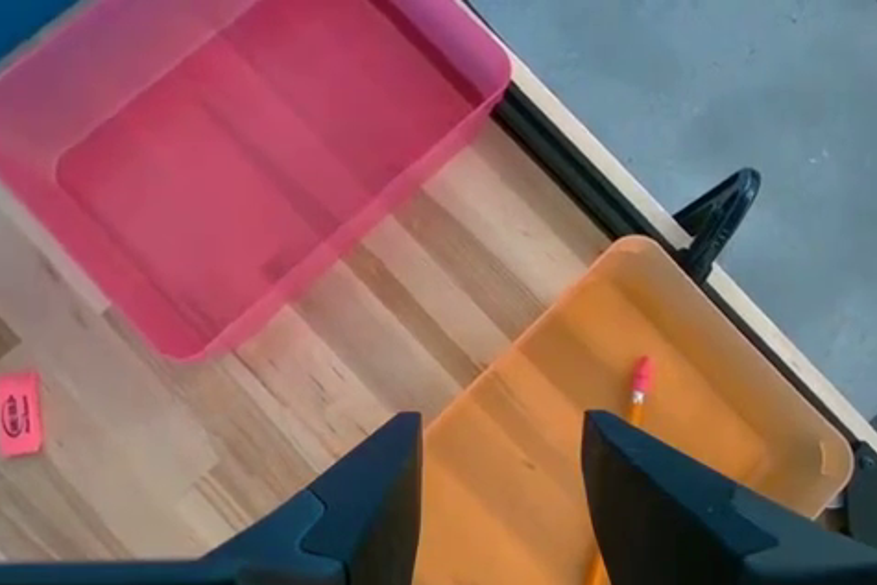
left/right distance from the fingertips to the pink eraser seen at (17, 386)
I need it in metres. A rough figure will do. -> Left 0.27 metres
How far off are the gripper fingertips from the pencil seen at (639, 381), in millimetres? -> 298 millimetres
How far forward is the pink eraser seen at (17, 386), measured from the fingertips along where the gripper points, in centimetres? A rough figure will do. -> 23 centimetres
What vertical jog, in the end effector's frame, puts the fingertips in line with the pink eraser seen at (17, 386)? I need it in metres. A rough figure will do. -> Down 0.10 metres
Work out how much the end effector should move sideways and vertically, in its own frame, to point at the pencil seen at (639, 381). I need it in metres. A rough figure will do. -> Right 0.11 metres, then down 0.11 metres
